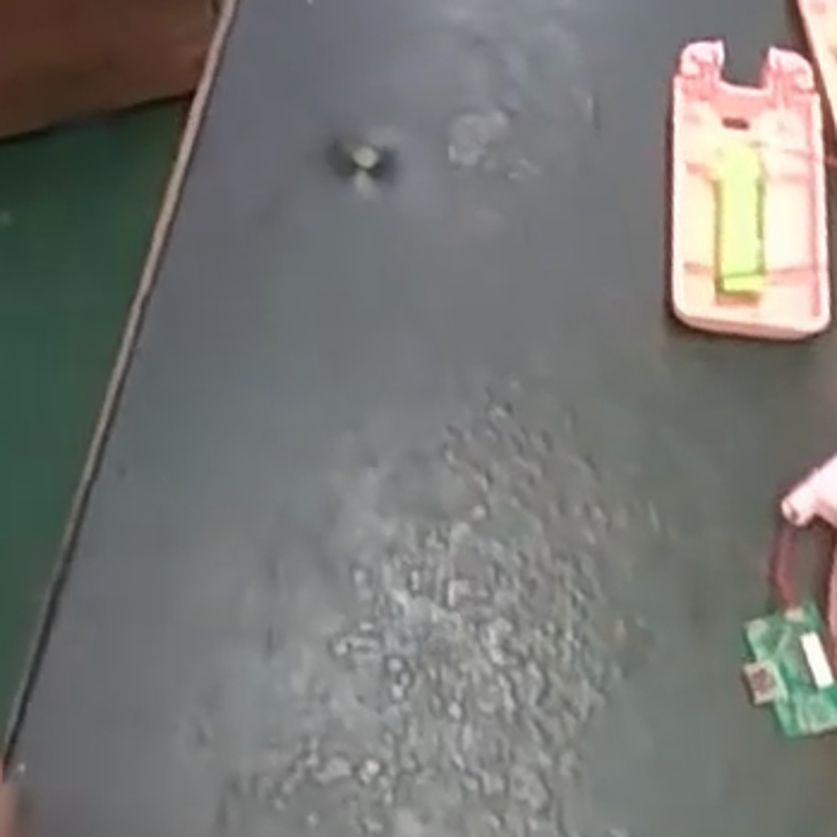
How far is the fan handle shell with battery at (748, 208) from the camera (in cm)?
46.2
